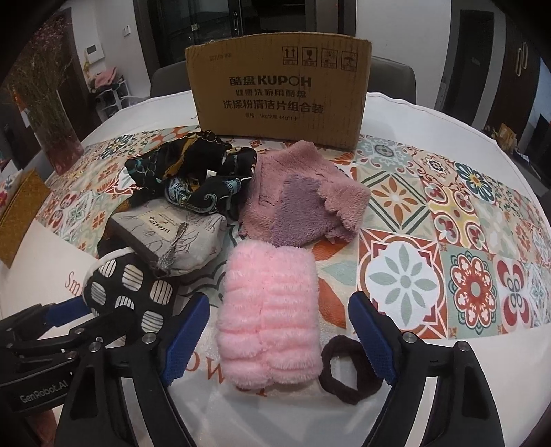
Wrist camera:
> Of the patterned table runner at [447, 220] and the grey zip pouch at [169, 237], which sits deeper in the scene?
patterned table runner
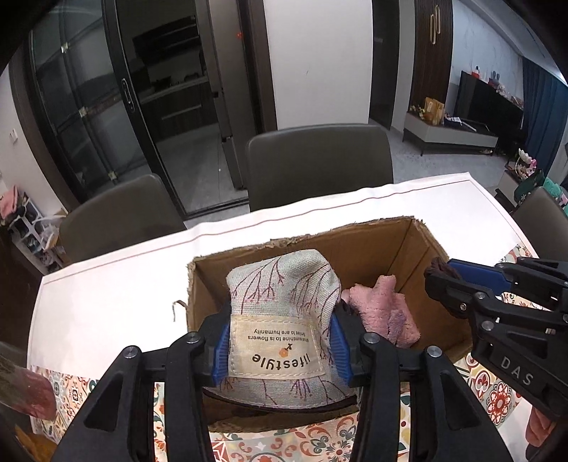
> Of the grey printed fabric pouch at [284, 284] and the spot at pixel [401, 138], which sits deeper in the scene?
spot at pixel [401, 138]
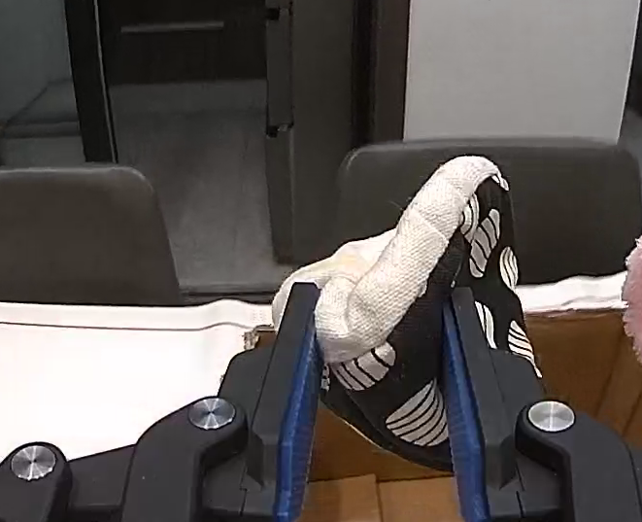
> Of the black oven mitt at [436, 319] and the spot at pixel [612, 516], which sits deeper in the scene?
black oven mitt at [436, 319]
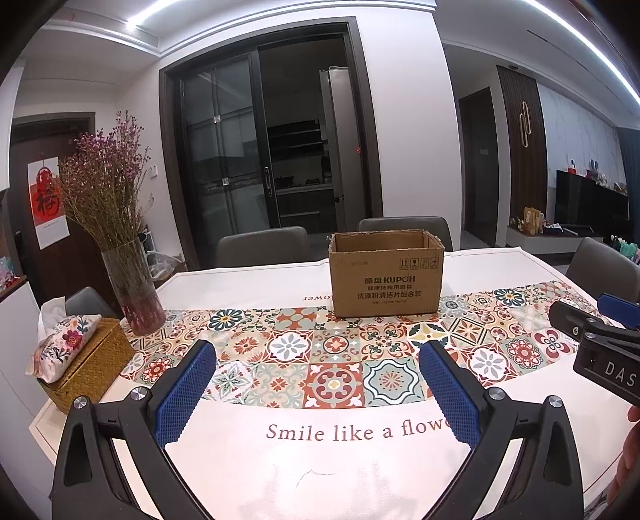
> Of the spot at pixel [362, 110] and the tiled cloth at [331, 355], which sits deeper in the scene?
spot at pixel [362, 110]
